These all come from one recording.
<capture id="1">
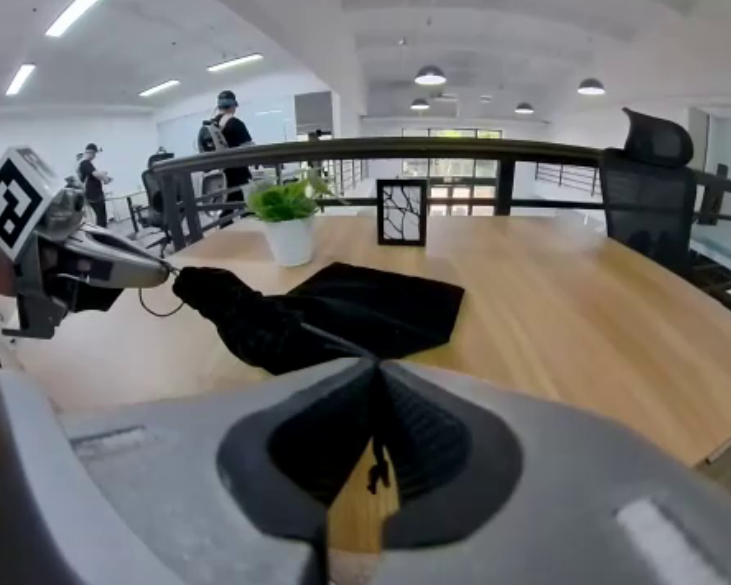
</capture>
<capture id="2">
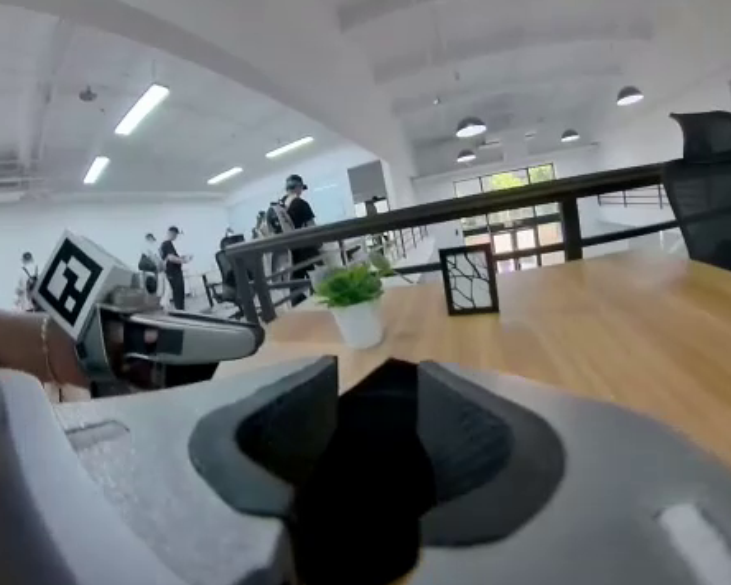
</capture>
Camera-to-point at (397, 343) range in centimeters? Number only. 49.2
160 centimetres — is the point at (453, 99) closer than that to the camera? Nope.
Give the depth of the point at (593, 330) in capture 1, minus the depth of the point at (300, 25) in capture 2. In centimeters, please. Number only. -120.3
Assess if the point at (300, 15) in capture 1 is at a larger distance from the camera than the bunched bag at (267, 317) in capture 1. Yep.
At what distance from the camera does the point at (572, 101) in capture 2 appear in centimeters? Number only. 345.4
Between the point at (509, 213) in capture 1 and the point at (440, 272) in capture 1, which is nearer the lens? point at (440, 272) in capture 1
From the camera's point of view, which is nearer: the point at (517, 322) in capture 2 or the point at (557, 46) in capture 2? point at (517, 322) in capture 2
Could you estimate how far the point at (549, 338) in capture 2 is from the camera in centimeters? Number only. 35.9
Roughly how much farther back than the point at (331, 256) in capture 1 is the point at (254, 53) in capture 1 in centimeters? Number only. 243.2
